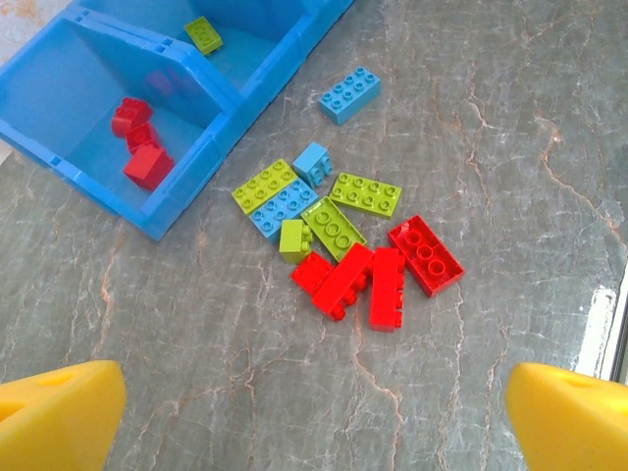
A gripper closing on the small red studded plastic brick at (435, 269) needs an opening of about 4 centimetres.
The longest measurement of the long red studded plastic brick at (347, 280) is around 6 centimetres.
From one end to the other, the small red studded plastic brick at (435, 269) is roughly 7 centimetres.
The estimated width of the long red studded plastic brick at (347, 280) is 3 centimetres.
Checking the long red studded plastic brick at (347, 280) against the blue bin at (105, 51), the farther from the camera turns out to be the blue bin.
